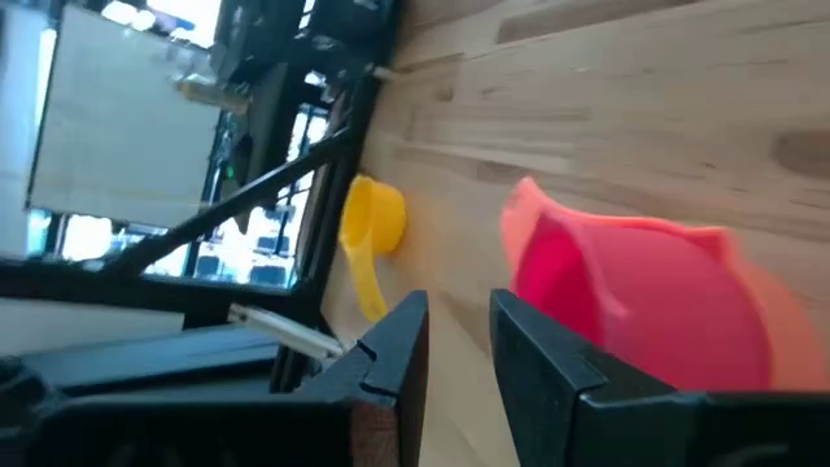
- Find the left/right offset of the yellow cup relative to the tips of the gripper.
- left by 55 millimeters
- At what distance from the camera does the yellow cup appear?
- approx. 368 millimeters
